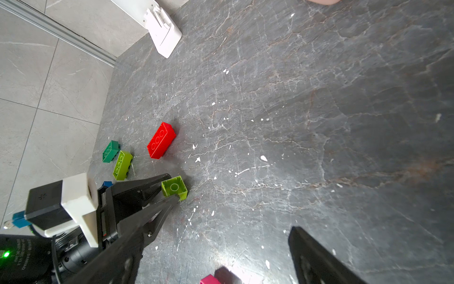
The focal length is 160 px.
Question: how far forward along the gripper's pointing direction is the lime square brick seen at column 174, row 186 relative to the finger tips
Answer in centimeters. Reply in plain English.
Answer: The remaining forward travel before the fingers are even with the lime square brick seen at column 174, row 186 is 13.7 cm.

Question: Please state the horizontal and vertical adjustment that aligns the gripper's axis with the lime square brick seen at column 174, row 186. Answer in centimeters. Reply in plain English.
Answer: The alignment correction needed for the lime square brick seen at column 174, row 186 in the end effector's frame is 7.5 cm to the left and 8.6 cm down.

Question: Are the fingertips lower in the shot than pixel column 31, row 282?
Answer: No.

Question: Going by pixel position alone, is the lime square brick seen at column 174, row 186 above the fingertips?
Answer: Yes.

